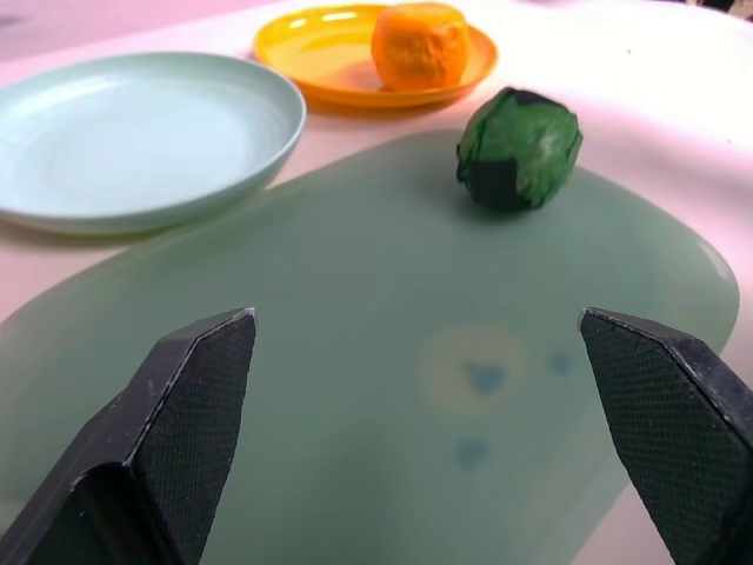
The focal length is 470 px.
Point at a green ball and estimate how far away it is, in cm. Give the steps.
Position in the image: (518, 146)
Edges: (490, 210), (543, 97)
Apparent size = sqrt((543 - 490)**2 + (210 - 97)**2) = 125 px
Actual size ~ 5.7 cm
Distance from the camera = focal length * actual size / apparent size = 470 * 5.7 / 125 = 21.4 cm
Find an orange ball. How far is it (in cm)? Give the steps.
Position in the image: (422, 45)
Edges: (372, 48), (467, 48)
Apparent size = 467 - 372 = 95 px
Actual size ~ 6.7 cm
Distance from the camera = focal length * actual size / apparent size = 470 * 6.7 / 95 = 33.1 cm
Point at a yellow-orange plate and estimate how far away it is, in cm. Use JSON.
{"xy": [331, 48], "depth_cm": 40.2}
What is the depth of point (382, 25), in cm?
31.8
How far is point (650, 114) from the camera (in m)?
0.345
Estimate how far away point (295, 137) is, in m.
0.261
